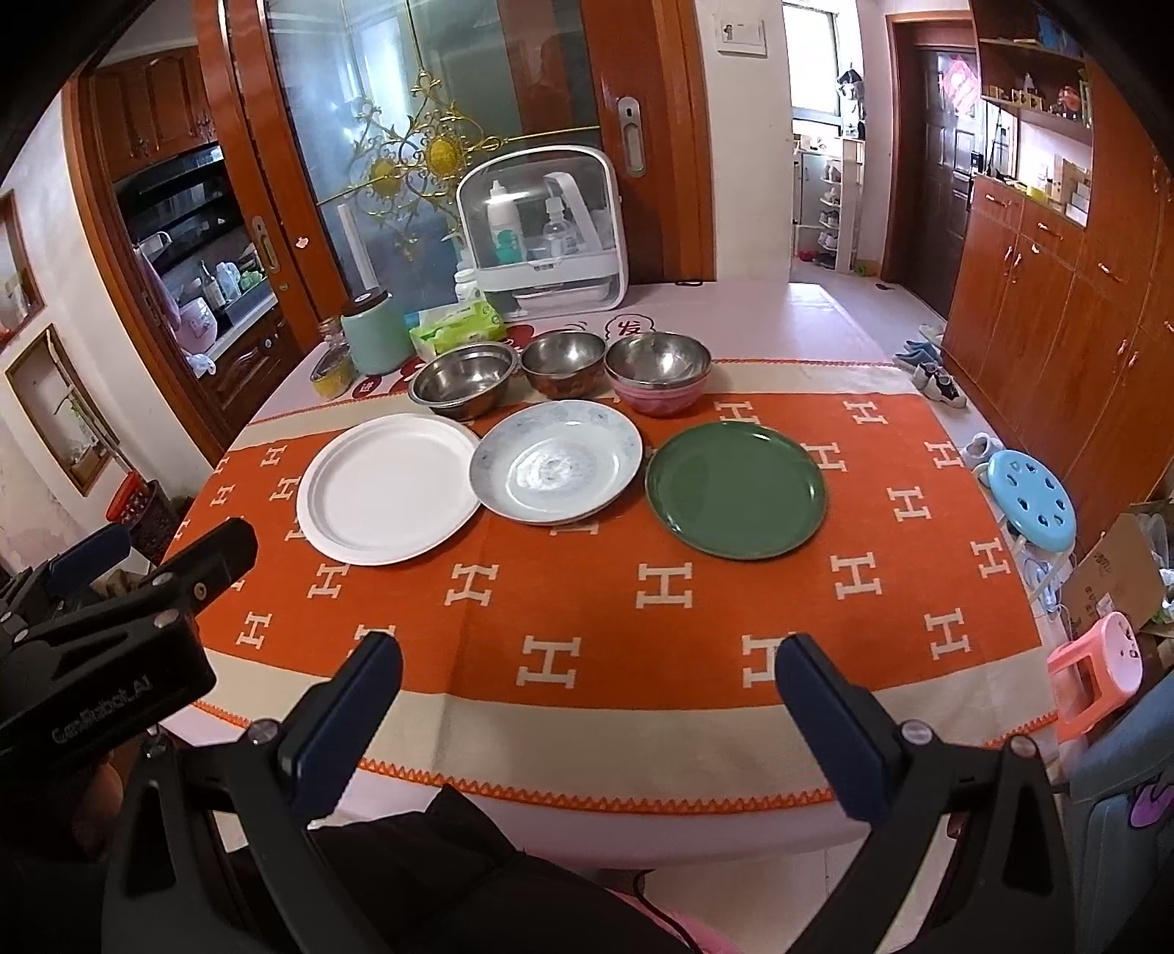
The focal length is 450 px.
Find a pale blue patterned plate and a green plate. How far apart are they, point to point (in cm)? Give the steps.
Pale blue patterned plate: at (556, 461), depth ≈ 47.8 cm
Green plate: at (736, 489), depth ≈ 41.6 cm
Gap across the image ≈ 17.9 cm
Depth gap = 47.8 - 41.6 = 6.2 cm
Total distance = sqrt(gap across the image^2 + depth gap^2) = sqrt(17.9^2 + 6.2^2) = 18.9 cm
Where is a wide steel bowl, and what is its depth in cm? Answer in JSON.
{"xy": [464, 380], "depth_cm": 59.8}
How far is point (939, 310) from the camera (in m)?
2.052
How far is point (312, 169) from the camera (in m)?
0.596
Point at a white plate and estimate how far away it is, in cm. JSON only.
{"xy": [387, 489], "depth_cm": 47.4}
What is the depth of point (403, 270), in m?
0.818
